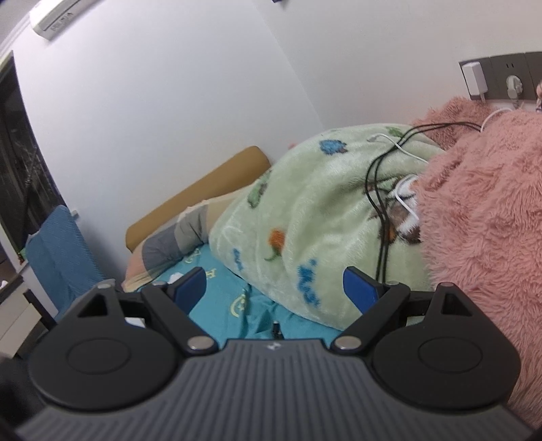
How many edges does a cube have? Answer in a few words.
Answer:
Twelve edges.
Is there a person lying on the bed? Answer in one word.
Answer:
No
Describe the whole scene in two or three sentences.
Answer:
The photo shows a bedroom with plain white walls and a bed covered in several pieces of bedding, seen at a tilt. Two dark gripper fingers fill the lower part of the view, and cables hang down over the bedding on the right. A dark window and part of a white wall-mounted unit can be seen on the left.
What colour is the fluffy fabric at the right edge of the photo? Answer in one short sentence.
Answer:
The fluffy fabric is pink.
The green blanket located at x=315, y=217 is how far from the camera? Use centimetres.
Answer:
The distance from the camera to the green blanket located at x=315, y=217 is 36 centimetres.
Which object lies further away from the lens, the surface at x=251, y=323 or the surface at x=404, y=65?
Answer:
Ranking the surface at x=251, y=323 and the surface at x=404, y=65 by depth, the farther comes out as the surface at x=404, y=65.
